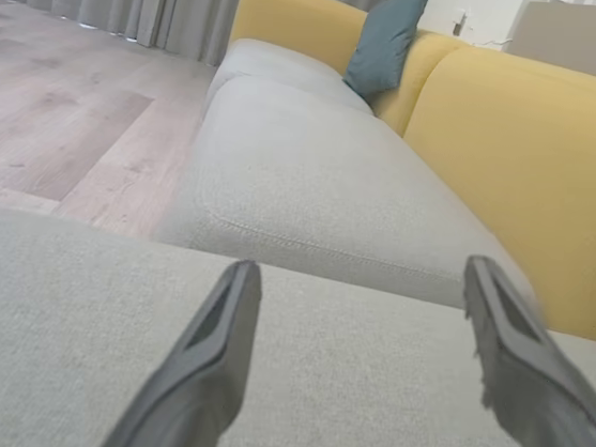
Q: How big is the depth gap between point (225, 1) and point (490, 8), in metres? Roughly is fine.
A: 1.5 m.
Q: I'd like to know the distance between point (225, 1) and point (341, 18). Give it in metres. Roughly is fine.
A: 1.2 m.
Q: Could you check which is nearer to the camera, point (341, 18) or point (177, 443)?
A: Point (177, 443).
Q: Could you tell me how far apart point (271, 24) and point (177, 443) really are, in metres? Roughly is fine.
A: 3.0 m.
Q: Who is nearer to the camera, point (13, 259) or point (271, 24)?
A: Point (13, 259).
Q: Can you tell how far point (89, 363) is from the camera, in metres? Roughly is fine.
A: 0.3 m.
